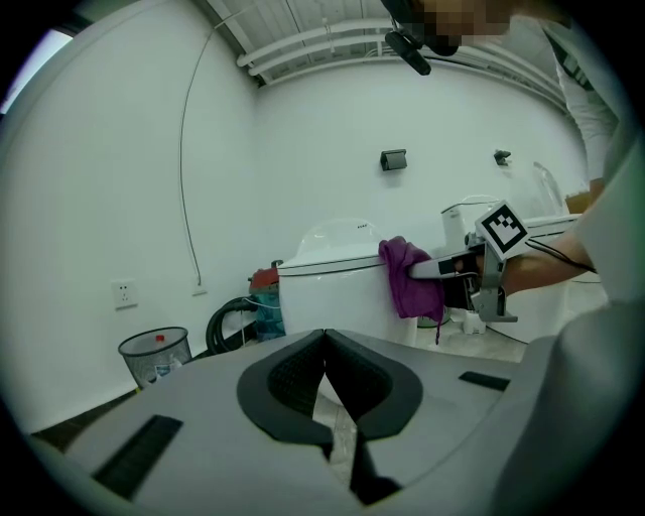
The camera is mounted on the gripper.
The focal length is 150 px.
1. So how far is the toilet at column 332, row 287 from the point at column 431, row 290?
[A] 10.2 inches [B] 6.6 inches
[B]
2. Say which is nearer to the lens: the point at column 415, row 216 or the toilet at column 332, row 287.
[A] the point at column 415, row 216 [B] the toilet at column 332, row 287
[B]
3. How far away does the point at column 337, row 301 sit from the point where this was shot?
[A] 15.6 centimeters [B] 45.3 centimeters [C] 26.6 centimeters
[C]
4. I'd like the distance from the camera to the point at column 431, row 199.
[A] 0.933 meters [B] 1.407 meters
[A]
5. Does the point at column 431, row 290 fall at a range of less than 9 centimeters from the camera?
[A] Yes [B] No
[B]
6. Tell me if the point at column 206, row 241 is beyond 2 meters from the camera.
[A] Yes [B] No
[B]
